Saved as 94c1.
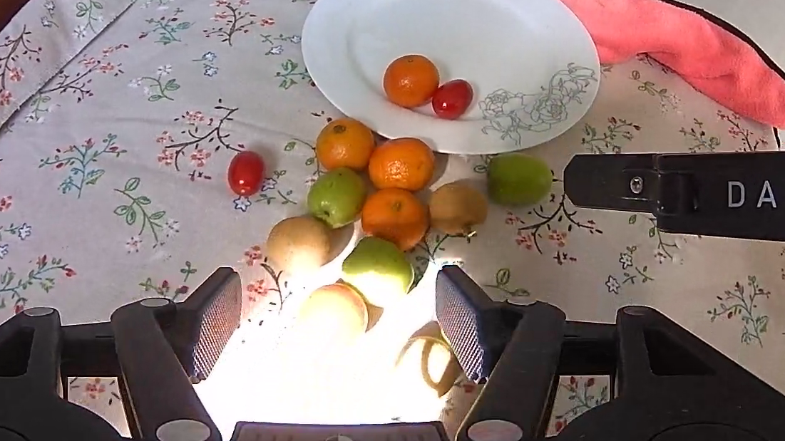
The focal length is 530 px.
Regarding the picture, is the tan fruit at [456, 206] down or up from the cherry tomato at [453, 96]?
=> Down.
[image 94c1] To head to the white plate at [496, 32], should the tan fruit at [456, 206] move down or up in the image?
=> Up.
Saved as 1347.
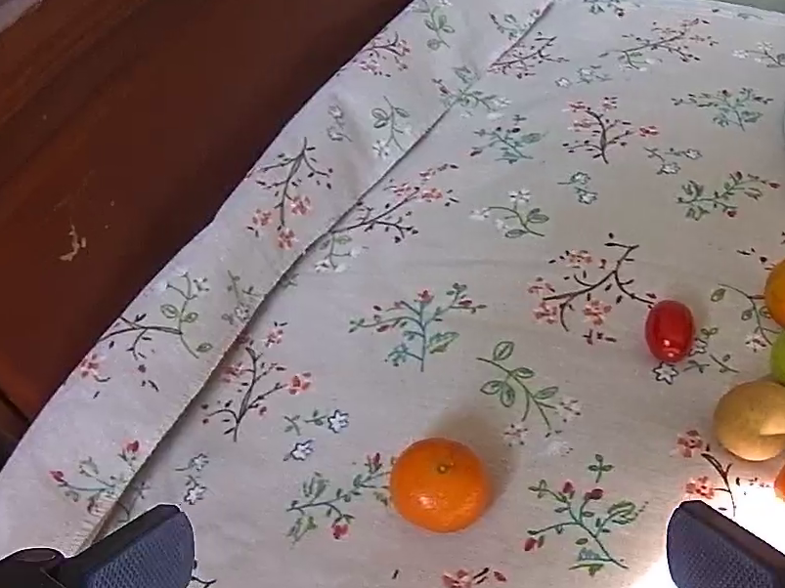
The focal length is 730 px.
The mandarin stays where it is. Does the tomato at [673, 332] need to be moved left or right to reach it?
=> Left.
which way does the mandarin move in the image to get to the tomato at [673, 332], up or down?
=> Up.
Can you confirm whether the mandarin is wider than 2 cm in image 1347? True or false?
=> True.
